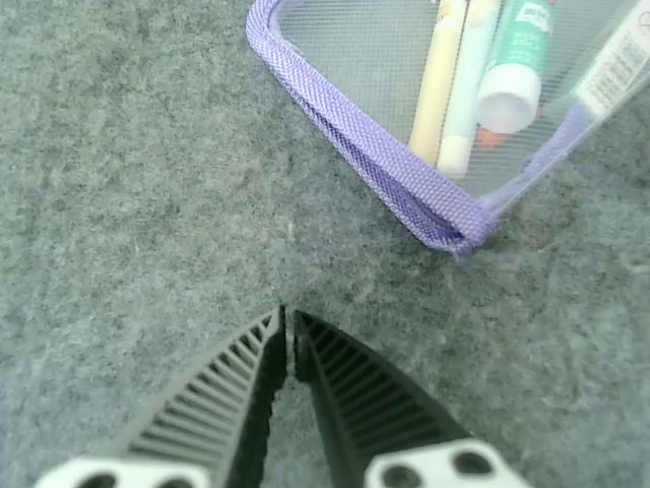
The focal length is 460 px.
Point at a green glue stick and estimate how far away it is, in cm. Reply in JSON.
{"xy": [511, 85], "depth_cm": 15.0}
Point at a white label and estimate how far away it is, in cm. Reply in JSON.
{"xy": [624, 56], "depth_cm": 16.1}
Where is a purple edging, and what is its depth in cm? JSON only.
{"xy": [441, 200], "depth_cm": 13.3}
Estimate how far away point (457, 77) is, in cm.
17.1
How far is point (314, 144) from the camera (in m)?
0.17
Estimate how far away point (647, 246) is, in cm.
17.2
